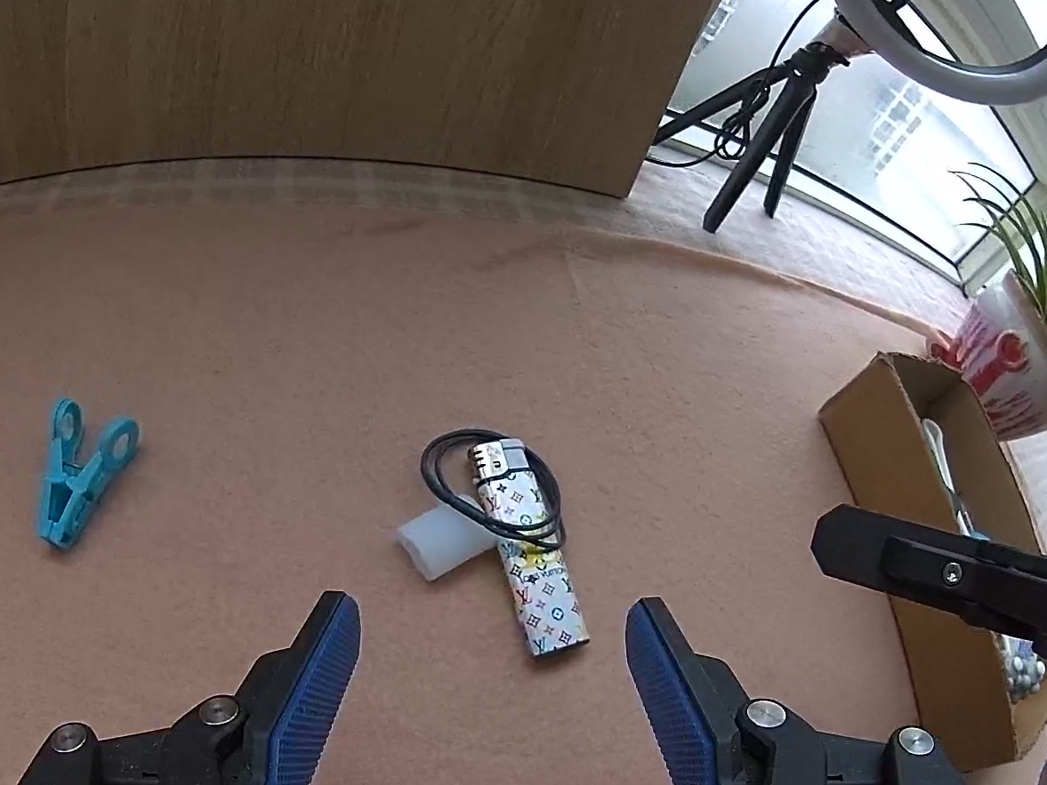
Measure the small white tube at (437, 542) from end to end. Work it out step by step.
Real size ≈ 2.6 cm
Opposite edges: (411, 559), (472, 521)
Size in the image = √((472 - 411)² + (559 - 521)²) = 72 px
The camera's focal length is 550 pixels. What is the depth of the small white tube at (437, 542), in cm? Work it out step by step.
Depth = focal length × real size / size in the image = 550 × 2.6 / 72 = 19.9 cm
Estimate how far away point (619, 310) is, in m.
0.29
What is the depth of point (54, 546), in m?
0.15
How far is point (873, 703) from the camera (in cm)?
22.3
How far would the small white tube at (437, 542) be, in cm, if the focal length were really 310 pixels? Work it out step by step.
Depth = focal length × real size / size in the image = 310 × 2.6 / 72 = 11.2 cm
